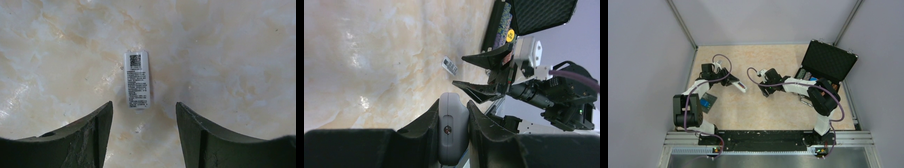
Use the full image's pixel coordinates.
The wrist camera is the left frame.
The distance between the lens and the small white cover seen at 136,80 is 0.152 metres.
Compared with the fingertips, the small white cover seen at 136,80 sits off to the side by 0.007 metres to the left.
